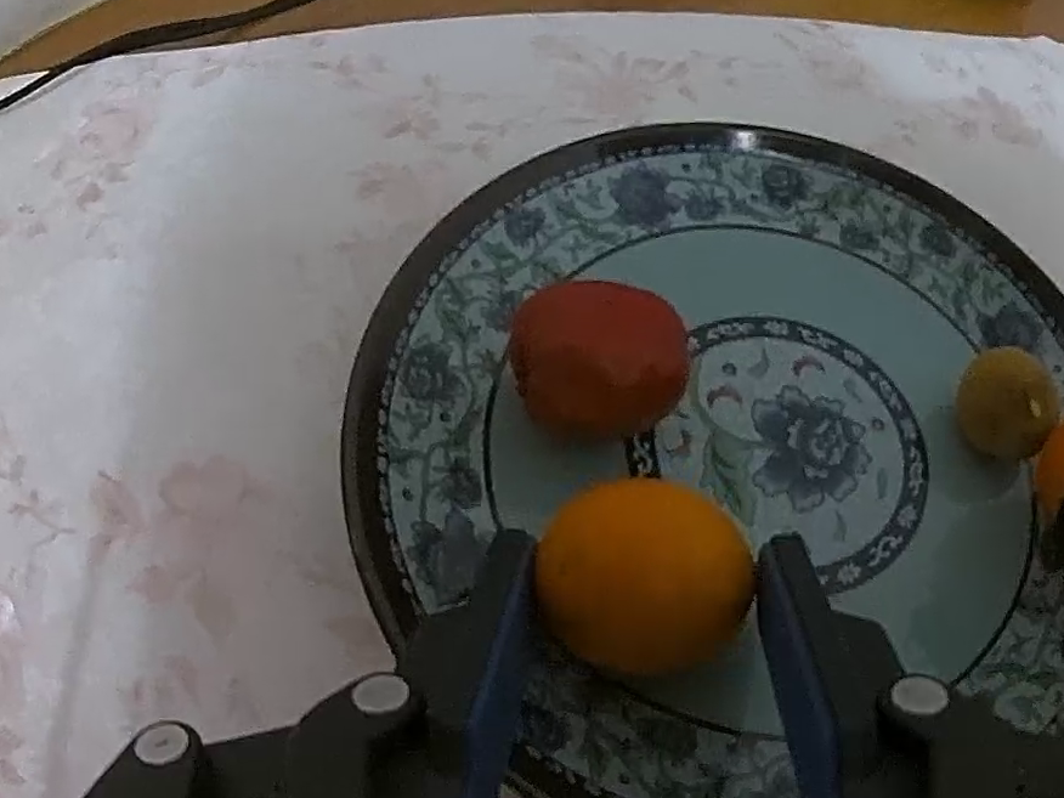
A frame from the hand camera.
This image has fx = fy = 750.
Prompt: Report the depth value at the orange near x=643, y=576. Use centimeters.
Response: 11.1 centimeters

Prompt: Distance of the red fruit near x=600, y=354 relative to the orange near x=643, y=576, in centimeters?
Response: 4.1 centimeters

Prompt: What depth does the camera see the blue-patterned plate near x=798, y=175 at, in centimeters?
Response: 19.4 centimeters

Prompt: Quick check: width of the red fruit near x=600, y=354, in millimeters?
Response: 33 millimeters

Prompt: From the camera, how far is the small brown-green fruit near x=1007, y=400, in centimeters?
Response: 14.7 centimeters

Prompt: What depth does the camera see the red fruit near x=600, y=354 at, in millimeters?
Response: 132 millimeters

